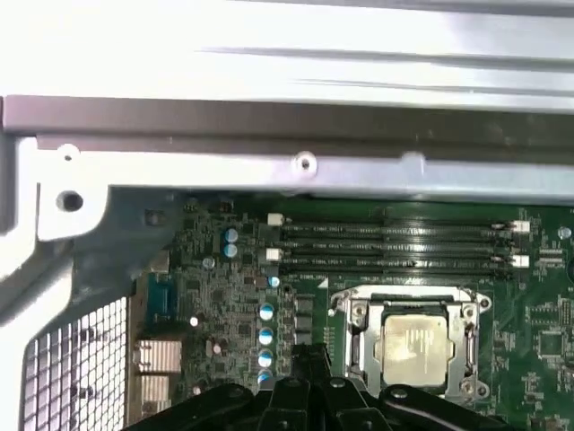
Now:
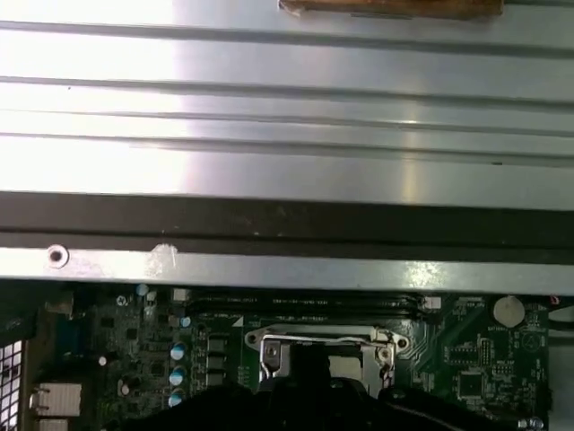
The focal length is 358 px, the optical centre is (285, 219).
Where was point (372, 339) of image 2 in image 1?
[455, 300]
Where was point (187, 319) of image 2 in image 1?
[276, 279]
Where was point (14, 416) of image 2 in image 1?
[123, 370]
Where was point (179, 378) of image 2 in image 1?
[269, 337]
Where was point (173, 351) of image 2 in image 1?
[262, 311]
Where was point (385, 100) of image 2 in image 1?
[459, 64]
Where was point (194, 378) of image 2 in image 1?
[280, 339]
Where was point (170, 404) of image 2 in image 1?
[260, 363]
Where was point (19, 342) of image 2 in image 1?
[124, 298]
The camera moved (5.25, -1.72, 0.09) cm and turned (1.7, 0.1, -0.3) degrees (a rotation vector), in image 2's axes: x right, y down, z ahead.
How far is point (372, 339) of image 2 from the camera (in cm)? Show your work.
Match in image 1: (455, 300)
Lens distortion: small
Corrected for the turn = (455, 300) rotated by (-1.7, -0.1, 0.3) degrees = (455, 312)
Disparity in x = 455 − 372 = 83 px
Pixels from centre = 455 − 285 = 170 px
Depth = (focal length × move right − pixels from centre × move ahead) / disparity = (358 × 5.25 − 170 × 0.09) / 83 = (1879.5 − 15.3) / 83 = 1864.2 / 83 = 22.5 cm
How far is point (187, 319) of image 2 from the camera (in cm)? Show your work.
Match in image 1: (276, 279)
Lens distortion: small
Corrected for the turn = (276, 279) rotated by (-1.7, -0.1, 0.3) degrees = (275, 290)
Disparity in x = 275 − 187 = 88 px
Pixels from centre = 275 − 285 = -10 px
Depth = (focal length × move right − pixels from centre × move ahead) / disparity = (358 × 5.25 − (-10) × 0.09) / 88 = (1879.5 − (-0.9)) / 88 = 1880.4 / 88 = 21.4 cm
